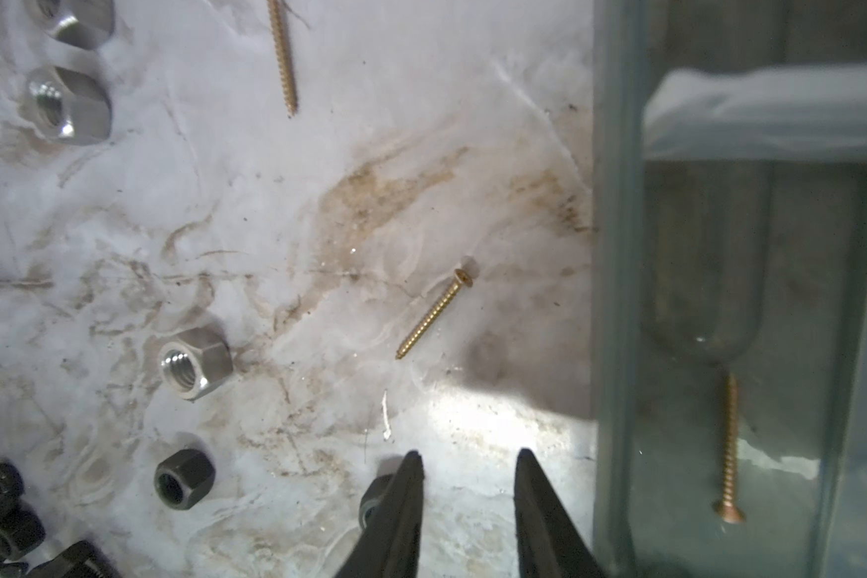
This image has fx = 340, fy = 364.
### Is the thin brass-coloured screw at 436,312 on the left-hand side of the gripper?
yes

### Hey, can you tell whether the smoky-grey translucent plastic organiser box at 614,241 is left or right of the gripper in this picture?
right

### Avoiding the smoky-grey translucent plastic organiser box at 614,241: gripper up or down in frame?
down

